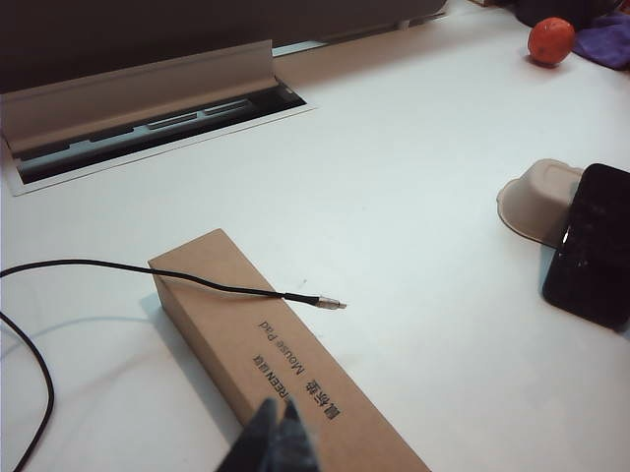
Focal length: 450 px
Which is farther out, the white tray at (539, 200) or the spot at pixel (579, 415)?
That would be the white tray at (539, 200).

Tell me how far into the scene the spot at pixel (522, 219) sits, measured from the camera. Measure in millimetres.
517 mm.

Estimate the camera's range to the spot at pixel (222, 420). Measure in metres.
Around 0.343 m.

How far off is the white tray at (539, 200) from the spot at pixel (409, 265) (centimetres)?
~16.9 cm

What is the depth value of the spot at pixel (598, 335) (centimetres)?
Around 42.8 cm.

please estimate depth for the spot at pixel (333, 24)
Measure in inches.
That's 30.1 in.

